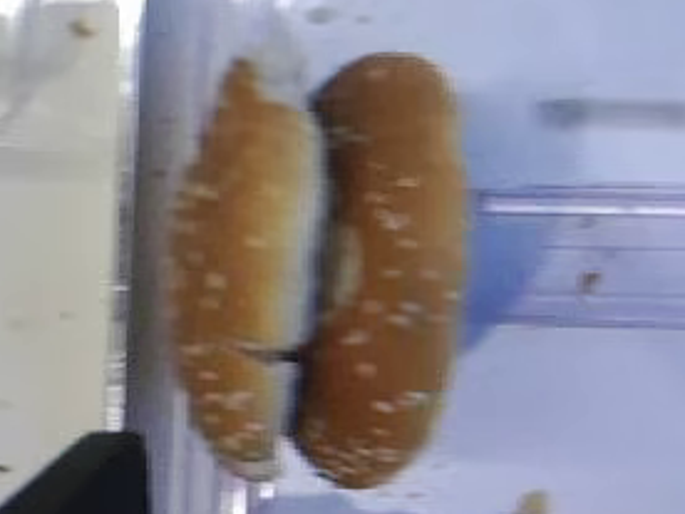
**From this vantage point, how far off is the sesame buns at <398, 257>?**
0.22 meters.

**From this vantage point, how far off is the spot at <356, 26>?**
0.31 meters.

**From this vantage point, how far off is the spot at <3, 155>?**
0.32 meters.

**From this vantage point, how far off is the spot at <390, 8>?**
0.30 meters.

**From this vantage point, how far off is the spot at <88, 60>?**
0.31 meters.

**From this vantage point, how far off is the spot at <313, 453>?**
0.25 meters.

